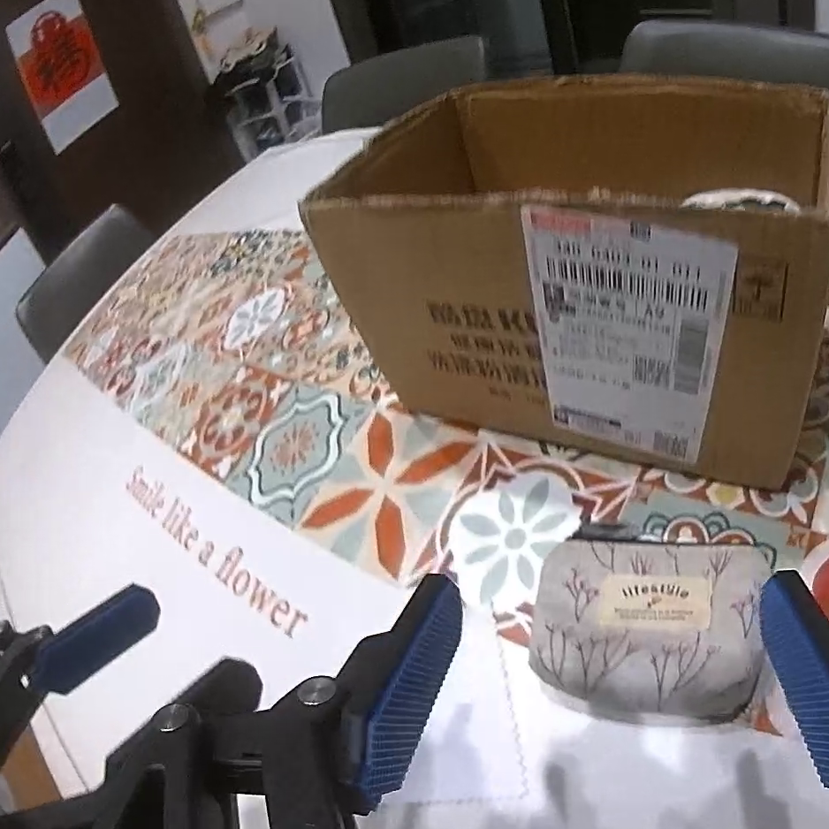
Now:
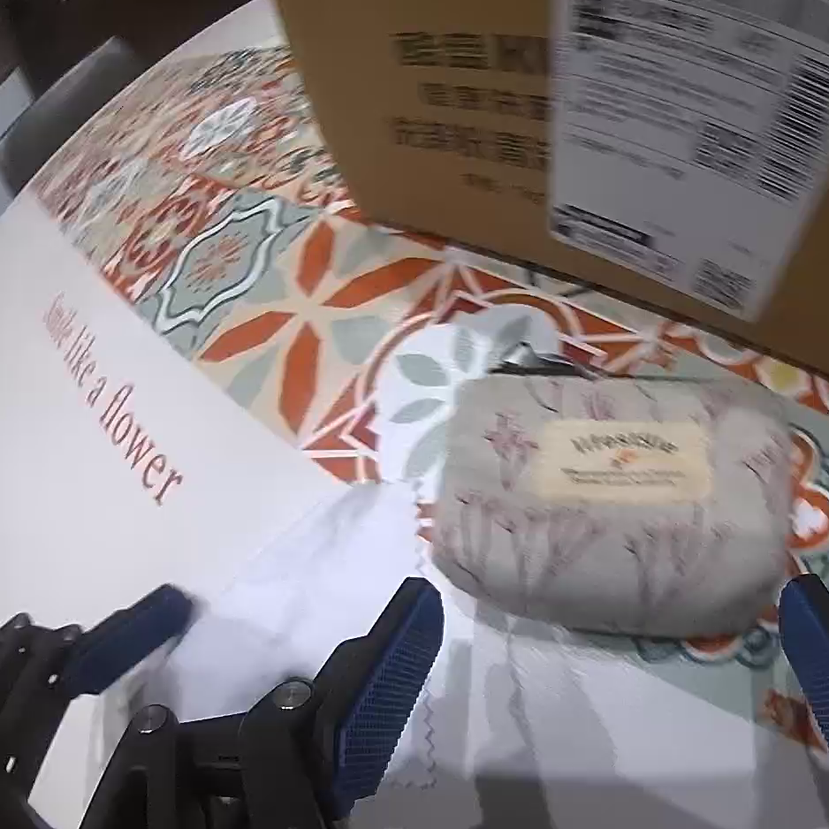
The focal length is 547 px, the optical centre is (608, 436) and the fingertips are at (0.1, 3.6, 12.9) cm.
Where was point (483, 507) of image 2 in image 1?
[562, 632]
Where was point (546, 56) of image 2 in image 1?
[532, 322]
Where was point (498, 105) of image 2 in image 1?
[504, 349]
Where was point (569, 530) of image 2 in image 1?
[616, 648]
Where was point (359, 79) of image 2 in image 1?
[402, 328]
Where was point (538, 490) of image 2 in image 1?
[598, 622]
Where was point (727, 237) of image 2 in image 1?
[666, 417]
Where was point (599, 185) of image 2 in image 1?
[580, 394]
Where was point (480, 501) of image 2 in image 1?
[560, 629]
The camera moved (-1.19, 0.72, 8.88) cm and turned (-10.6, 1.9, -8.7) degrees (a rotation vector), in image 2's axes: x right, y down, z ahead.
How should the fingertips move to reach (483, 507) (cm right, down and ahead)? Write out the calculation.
In image 1: (562, 632)
Lens distortion: too large to triangulate
Depth by eye ≈ 13.2 cm
Right of the camera = (x - centre x) · depth / focal length = (483 - 608) · 13.2 / 547 = -3.0 cm
Down from the camera = (y - centre y) · depth / focal length = (507 - 436) · 13.2 / 547 = 1.7 cm
From the fingertips = (right, down, depth) - fingertips = (-3.0, 1.7, 13.2) - (0.1, 3.6, 12.9) = (-3.1, -1.9, 0.3) cm
Would the fingertips close on that exact spot? maybe
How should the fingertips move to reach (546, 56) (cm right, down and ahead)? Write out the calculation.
In image 1: (532, 322)
Lens distortion: too large to triangulate
Depth by eye ≈ 11.2 cm
Right of the camera ≈ -1.6 cm
Down from the camera ≈ -9.5 cm
From the fingertips = (right, down, depth) - fingertips = (-1.6, -9.5, 11.2) - (0.1, 3.6, 12.9) = (-1.7, -13.1, -1.7) cm
Would the fingertips close on that exact spot? no
